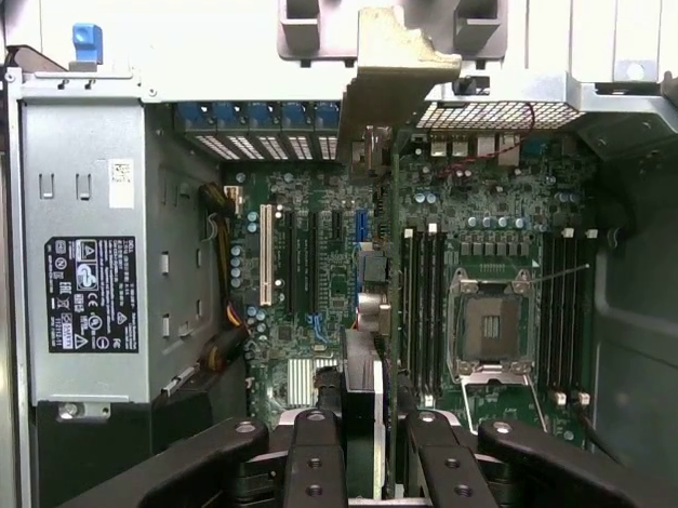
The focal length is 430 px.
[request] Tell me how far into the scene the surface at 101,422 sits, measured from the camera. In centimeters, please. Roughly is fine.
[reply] Close to 23 cm.
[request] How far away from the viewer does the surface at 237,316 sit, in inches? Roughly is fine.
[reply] It's roughly 14 in from the lens.
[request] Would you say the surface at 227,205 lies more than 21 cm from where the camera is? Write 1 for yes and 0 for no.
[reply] 1
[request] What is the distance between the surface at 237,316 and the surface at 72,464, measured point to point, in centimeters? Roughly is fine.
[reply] Roughly 14 cm in a straight line.
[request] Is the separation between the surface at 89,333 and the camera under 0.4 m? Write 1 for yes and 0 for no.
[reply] 1
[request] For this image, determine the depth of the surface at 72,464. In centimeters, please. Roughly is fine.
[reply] Around 24 cm.
